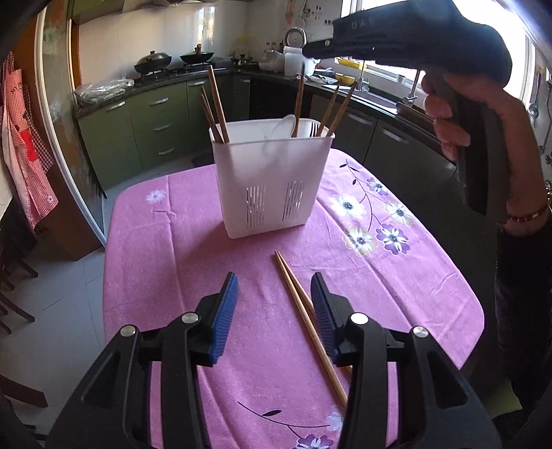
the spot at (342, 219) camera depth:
36.6 centimetres.
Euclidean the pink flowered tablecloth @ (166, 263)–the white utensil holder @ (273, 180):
19.2 centimetres.
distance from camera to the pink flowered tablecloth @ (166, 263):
27.8 centimetres.
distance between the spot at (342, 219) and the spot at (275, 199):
15.0 centimetres.
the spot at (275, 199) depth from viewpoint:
28.0 centimetres.
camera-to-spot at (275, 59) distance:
115.4 centimetres.
